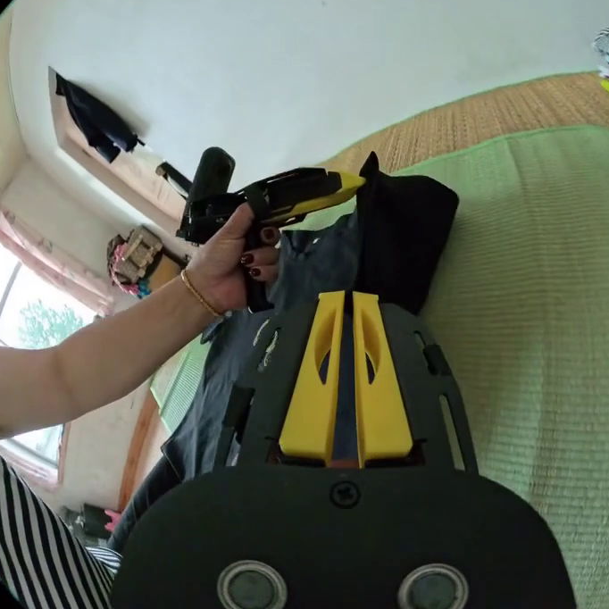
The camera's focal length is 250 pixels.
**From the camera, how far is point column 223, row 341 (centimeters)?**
64.3cm

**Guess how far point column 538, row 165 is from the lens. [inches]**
8.7in

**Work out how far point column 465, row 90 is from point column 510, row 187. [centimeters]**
44.4cm

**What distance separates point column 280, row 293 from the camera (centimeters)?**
54.9cm

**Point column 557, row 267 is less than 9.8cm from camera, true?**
Nope

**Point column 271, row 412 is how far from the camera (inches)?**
2.8in

